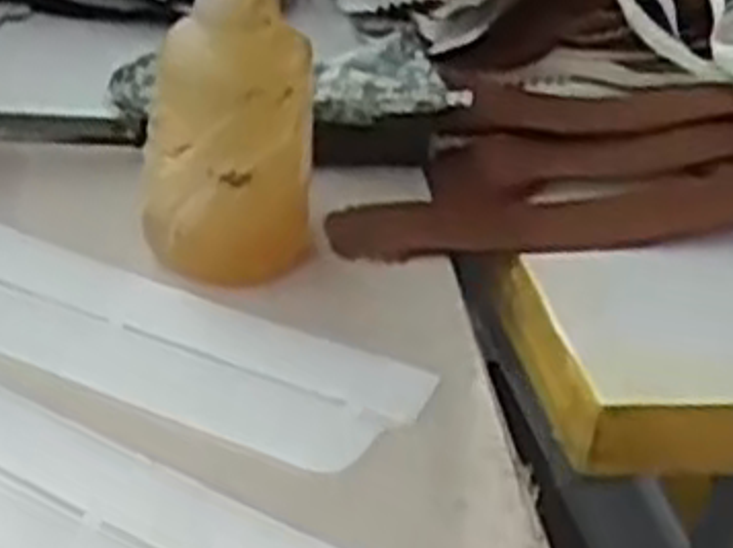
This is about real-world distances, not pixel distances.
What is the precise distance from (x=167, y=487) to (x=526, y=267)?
0.697ft

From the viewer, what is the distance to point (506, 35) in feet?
2.295

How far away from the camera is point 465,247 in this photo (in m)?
0.576

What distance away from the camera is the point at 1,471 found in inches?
16.96

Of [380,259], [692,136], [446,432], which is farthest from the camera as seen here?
[692,136]

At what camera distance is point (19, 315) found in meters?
0.507

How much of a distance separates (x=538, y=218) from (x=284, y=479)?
0.206 m

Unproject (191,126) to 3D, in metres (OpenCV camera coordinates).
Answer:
(-0.064, -0.054, 0.501)

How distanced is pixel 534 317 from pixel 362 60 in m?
0.140

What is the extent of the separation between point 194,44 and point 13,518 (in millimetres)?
183

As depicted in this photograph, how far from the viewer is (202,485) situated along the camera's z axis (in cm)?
43.2

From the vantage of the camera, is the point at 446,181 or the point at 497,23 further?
the point at 497,23

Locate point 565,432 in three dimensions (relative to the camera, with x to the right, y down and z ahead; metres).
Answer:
(0.076, 0.061, 0.534)

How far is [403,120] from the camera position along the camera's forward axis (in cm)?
61.7

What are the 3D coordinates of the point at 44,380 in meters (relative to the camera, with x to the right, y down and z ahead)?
(-0.111, 0.037, 0.465)

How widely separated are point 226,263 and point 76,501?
0.442 ft

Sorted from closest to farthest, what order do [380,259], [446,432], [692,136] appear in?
[446,432] < [380,259] < [692,136]

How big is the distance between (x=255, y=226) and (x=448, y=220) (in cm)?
9.6

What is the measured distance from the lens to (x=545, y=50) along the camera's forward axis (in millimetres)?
712

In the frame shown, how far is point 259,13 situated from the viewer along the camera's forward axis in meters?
0.490

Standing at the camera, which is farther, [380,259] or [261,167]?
[380,259]

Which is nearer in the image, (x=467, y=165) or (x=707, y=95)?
(x=467, y=165)

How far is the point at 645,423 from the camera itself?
51.1cm
